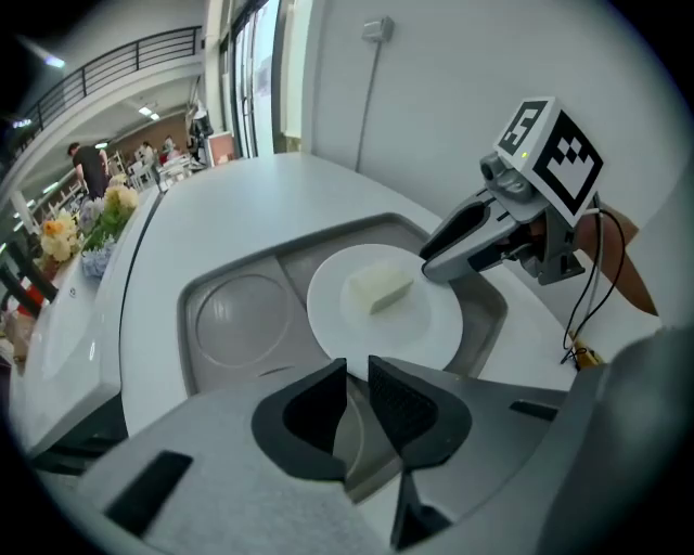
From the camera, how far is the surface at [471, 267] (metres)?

Roughly 0.143 metres.

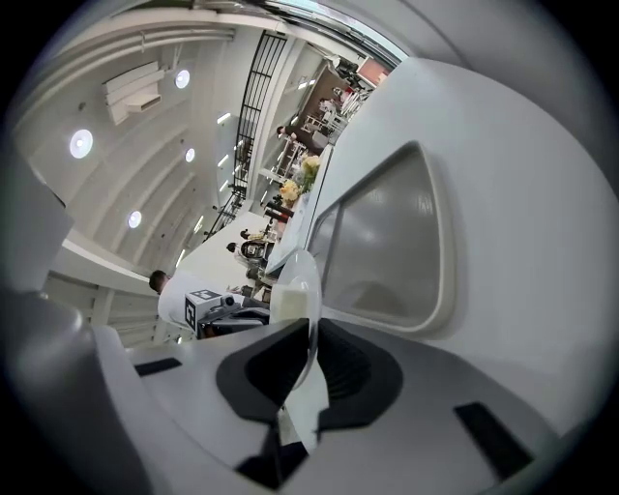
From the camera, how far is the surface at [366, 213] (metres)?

Roughly 0.223 metres.

